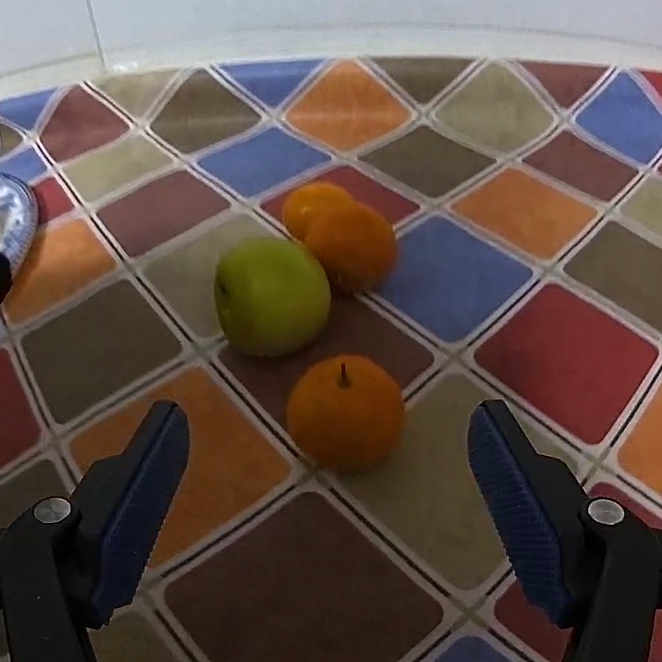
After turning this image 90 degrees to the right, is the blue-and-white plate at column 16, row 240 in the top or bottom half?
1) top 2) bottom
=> 1) top
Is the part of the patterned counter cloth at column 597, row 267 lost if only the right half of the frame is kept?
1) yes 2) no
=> 2) no
